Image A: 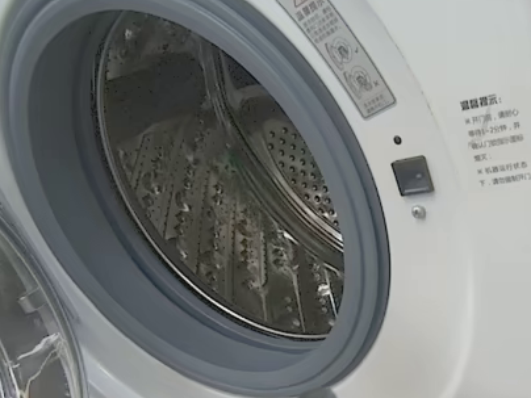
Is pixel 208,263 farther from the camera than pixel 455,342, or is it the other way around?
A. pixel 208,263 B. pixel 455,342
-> A
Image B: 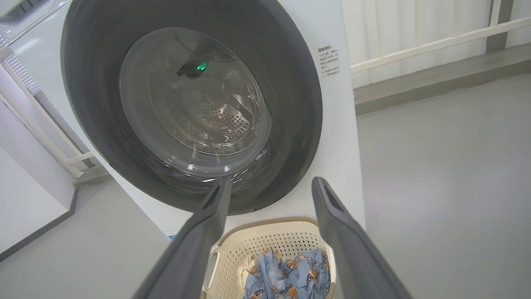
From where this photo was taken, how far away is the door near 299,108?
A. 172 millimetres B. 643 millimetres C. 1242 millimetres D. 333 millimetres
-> D
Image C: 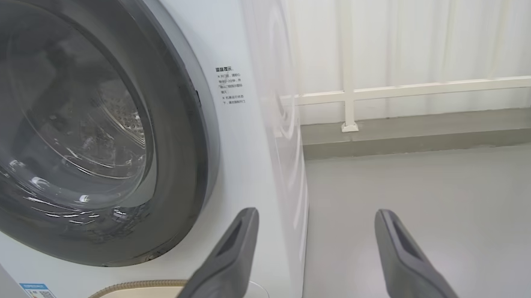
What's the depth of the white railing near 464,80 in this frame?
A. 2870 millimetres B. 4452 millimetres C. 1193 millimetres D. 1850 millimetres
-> C
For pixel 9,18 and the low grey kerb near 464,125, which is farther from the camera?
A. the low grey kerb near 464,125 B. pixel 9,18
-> A
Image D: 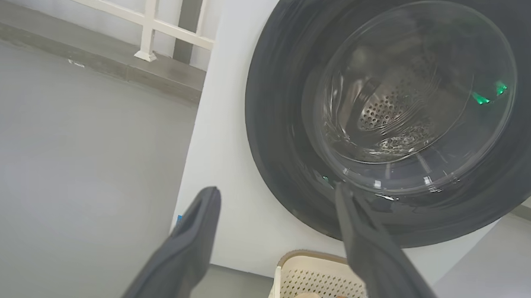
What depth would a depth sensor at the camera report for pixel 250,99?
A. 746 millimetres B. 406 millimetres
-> B
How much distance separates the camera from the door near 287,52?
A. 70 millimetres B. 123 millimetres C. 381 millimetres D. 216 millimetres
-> C
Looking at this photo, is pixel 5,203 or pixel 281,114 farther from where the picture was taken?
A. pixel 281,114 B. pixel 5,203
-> B
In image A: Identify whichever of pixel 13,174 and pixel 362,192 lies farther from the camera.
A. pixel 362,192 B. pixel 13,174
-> B
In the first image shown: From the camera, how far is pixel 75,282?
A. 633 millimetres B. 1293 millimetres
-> A
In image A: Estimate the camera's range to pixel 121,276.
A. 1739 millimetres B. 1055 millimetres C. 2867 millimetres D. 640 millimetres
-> D
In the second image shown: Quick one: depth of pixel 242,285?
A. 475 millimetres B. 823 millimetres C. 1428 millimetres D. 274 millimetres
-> A
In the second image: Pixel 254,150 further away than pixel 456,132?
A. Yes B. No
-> B
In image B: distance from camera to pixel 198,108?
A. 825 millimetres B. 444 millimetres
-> B
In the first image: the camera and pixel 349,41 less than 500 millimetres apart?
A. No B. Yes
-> B
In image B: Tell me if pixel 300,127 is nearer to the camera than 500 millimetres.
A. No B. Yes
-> B
